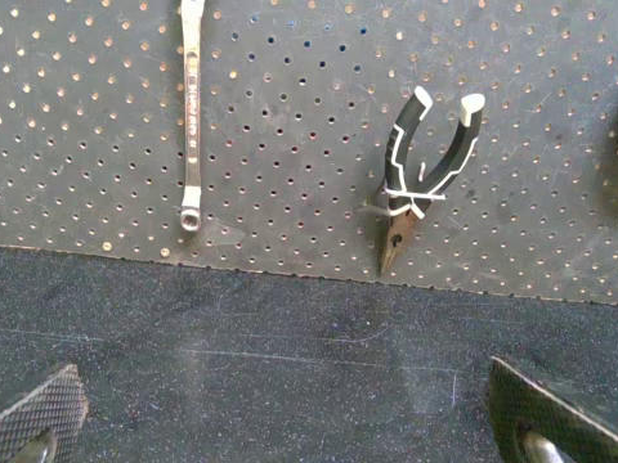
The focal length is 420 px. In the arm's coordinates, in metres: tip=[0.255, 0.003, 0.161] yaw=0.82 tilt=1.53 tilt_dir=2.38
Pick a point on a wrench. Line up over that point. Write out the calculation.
Wrench: at (188, 116)
Spot straight below the gripper: below the image
Gap right in the image: about -0.078 m
Gap up in the image: about 0.239 m
Image right, in the arm's axes = (cos(yaw), sin(yaw)) = (cos(0.82), sin(0.82)) = (0.682, 0.731)
Image up, in the arm's axes = (-sin(yaw), cos(yaw)) = (-0.731, 0.682)
Move = gap right * image right + gap up * image up = -0.078 * (0.682, 0.731) + 0.239 * (-0.731, 0.682) = (-0.228, 0.106) m
New position = tip + move = (0.255, 0.003) + (-0.228, 0.106) = (0.027, 0.109) m
Distance to move = sqrt((-0.228)^2 + 0.106^2) = 0.251 m
Lined up to begin with (within 0.02 m)? 0.251 >= 0.02, so no
